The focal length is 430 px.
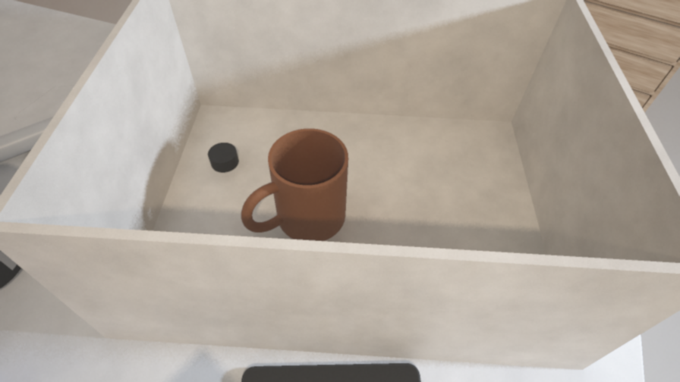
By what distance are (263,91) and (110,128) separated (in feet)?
0.692

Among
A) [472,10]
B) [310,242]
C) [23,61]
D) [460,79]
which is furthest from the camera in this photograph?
[23,61]

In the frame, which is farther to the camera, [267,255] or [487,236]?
[487,236]

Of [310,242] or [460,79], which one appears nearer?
[310,242]

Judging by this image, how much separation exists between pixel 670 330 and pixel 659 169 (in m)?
1.218

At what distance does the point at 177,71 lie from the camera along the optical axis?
0.468 metres

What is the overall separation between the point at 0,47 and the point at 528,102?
28.05 inches

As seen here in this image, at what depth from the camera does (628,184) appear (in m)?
0.304

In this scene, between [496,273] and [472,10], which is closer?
[496,273]

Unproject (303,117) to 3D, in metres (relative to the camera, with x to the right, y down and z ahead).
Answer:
(-0.045, -0.091, 0.534)

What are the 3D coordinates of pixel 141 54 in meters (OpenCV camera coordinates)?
(-0.177, -0.122, 0.387)

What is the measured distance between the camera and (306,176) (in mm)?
448

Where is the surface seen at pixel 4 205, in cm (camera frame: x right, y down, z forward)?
(-18.8, 0.8, 24.3)

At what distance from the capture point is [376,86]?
1.659ft

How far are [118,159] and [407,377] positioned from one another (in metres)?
0.295

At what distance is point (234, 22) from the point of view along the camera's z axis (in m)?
0.451

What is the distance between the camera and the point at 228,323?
12.65 inches

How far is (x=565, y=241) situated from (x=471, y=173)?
0.421 feet

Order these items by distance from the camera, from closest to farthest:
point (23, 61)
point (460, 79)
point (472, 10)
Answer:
point (472, 10)
point (460, 79)
point (23, 61)

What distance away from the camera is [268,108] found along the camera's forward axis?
54.1cm

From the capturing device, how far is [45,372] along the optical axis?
0.349m

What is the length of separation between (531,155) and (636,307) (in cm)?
23.8

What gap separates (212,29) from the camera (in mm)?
458
